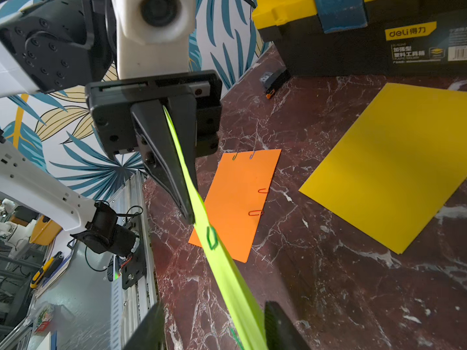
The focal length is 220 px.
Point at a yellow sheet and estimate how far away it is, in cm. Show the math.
Pixel: (424, 134)
Edges: (369, 104), (460, 183)
Apparent size = sqrt((460 - 369)^2 + (183 - 104)^2) = 121 px
Actual size: about 15.9 cm
Depth = focal length * actual size / apparent size = 220 * 15.9 / 121 = 28.9 cm
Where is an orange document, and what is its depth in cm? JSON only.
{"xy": [241, 183], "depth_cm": 44.4}
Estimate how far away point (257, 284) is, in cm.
32.6
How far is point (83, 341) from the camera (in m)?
0.508
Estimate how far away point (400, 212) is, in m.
0.260
